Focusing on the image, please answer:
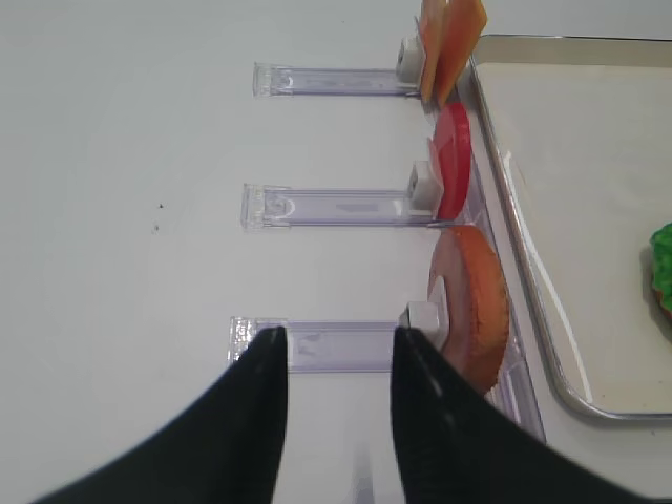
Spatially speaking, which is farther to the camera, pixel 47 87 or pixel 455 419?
pixel 47 87

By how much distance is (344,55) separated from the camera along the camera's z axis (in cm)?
53.7

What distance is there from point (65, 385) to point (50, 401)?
0.46 inches

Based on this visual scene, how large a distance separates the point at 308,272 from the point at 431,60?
0.219m

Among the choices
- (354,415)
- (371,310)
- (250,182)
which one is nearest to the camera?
(354,415)

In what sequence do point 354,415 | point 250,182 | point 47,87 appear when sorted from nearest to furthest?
1. point 354,415
2. point 250,182
3. point 47,87

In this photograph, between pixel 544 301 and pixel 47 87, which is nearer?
pixel 544 301

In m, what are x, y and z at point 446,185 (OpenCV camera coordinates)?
(0.079, -0.031, 0.371)

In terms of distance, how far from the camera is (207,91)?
0.500 metres

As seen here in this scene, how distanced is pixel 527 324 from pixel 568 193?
0.419 ft

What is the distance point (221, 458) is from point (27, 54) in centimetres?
59.1

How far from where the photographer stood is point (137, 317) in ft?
1.173

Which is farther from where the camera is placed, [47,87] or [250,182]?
[47,87]

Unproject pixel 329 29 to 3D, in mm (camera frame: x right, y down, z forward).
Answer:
(-9, -216, 562)

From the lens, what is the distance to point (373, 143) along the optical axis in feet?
1.510

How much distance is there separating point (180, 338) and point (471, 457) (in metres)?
0.309

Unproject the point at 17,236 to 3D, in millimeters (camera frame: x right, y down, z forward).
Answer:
(-246, 7, 399)

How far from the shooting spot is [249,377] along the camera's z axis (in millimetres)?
91

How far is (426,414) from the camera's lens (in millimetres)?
85

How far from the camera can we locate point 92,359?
1.114ft

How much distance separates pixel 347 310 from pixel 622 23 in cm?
46.3

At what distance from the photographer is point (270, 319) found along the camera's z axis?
356 mm

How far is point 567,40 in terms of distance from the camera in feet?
1.665
